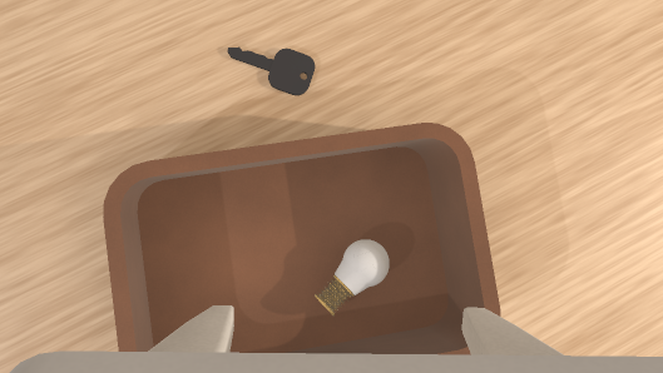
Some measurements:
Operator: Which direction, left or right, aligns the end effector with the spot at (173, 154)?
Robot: Left, judging by the image.
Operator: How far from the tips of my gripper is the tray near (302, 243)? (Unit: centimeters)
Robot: About 18.7 centimeters straight-line.
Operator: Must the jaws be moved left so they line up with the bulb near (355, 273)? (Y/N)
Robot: N
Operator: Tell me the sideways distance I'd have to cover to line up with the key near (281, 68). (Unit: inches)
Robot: Best guess: 0.8 inches to the left.
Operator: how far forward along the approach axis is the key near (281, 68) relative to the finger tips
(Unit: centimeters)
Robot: 20.5 centimeters from the fingertips.
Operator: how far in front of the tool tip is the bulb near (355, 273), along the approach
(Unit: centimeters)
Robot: About 15.1 centimeters along the axis.
